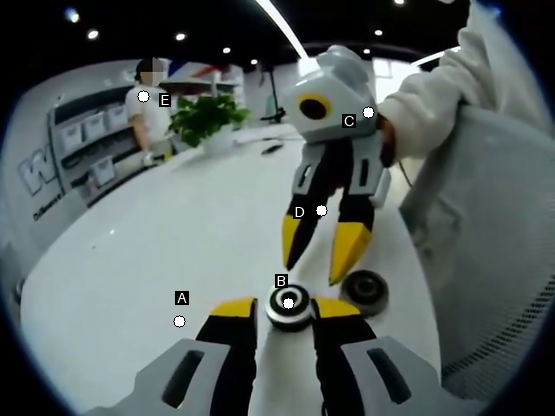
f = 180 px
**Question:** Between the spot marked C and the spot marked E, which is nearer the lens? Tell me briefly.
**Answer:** That would be the spot marked C.

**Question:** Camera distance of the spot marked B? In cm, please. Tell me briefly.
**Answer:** It's 12.9cm away.

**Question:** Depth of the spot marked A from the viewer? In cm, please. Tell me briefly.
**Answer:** Maybe 13.4cm.

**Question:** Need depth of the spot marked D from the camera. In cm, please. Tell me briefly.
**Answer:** Its depth is about 17.7cm.

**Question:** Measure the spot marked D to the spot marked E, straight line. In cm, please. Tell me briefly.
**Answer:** Around 146.0cm, point to point.

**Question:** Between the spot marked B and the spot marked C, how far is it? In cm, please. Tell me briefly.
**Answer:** Somewhere around 16.5cm.

